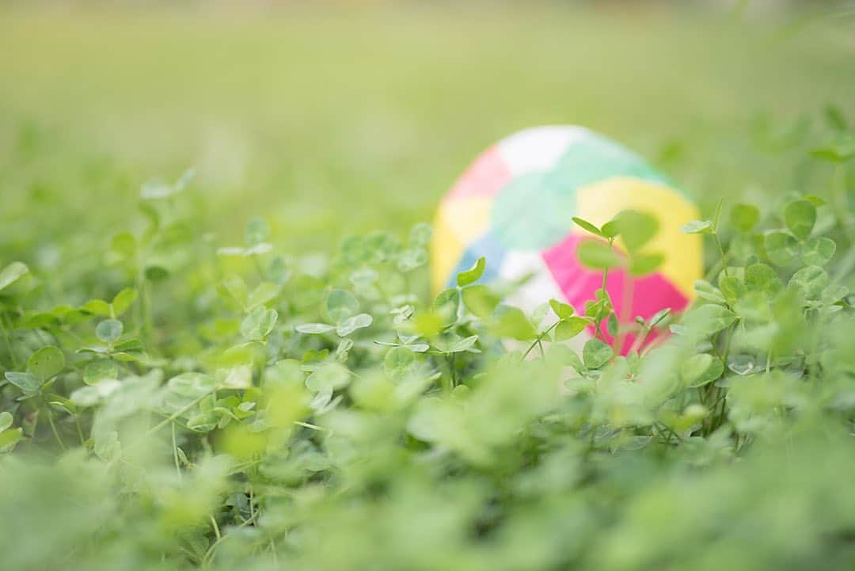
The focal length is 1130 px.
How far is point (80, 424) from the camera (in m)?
0.683
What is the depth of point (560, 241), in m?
0.764
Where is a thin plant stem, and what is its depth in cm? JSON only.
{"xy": [180, 412], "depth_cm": 59.5}
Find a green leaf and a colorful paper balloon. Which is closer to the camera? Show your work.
Green leaf: pixel (708, 320), depth ≈ 60.7 cm
Colorful paper balloon: pixel (544, 228), depth ≈ 77.9 cm
Comparison: 60.7 < 77.9
Answer: green leaf
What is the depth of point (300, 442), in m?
0.626
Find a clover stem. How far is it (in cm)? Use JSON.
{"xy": [175, 453], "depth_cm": 60.9}
